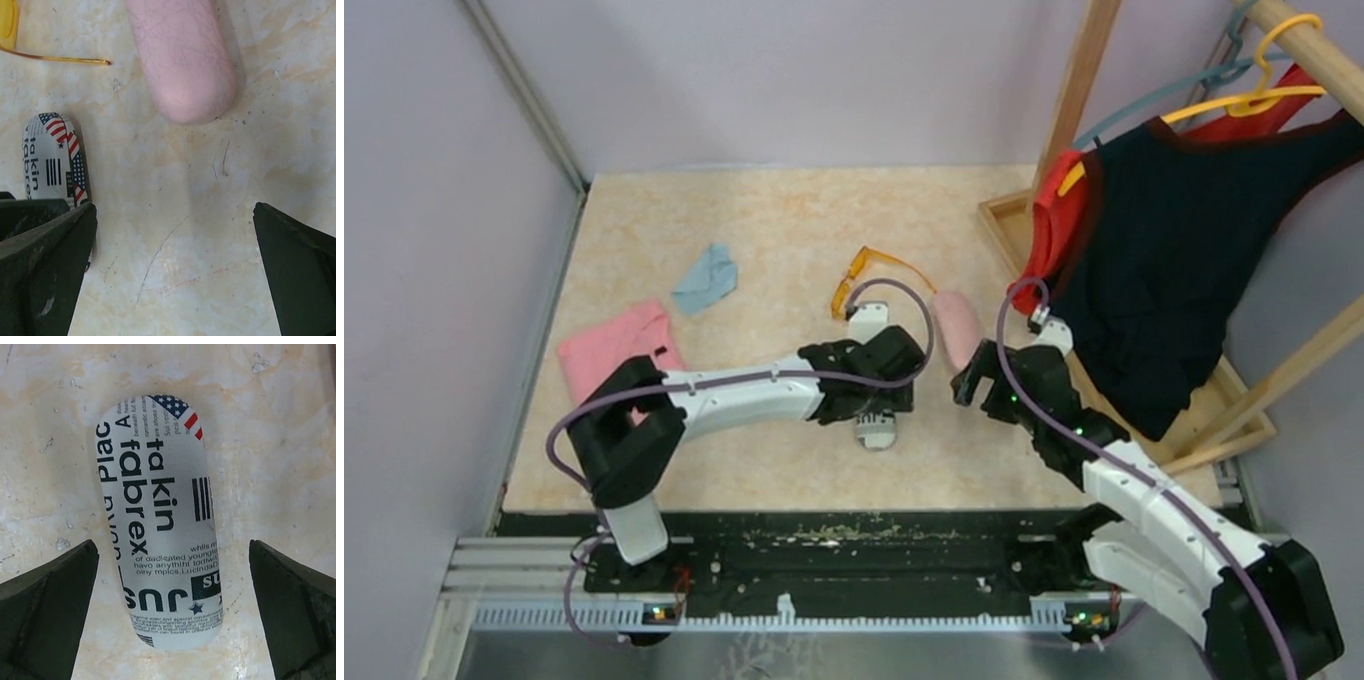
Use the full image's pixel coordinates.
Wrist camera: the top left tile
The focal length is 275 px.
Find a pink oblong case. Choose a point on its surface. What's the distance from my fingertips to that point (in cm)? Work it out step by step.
Where the fingertips would meet: at (177, 207), depth ≈ 14.9 cm
Pink oblong case: at (180, 56), depth ≈ 18.1 cm
Forward = object depth - fingertip depth = 18.1 - 14.9 = 3.2 cm
Right of the fingertips ≈ 0.1 cm
Down from the fingertips ≈ -9.6 cm
Straight-line distance = sqrt(forward^2 + right^2 + down^2) = sqrt(3.2^2 + 0.1^2 + (-9.6)^2) = 10.1 cm
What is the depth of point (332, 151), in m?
0.177
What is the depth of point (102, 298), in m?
0.266
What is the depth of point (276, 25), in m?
0.189
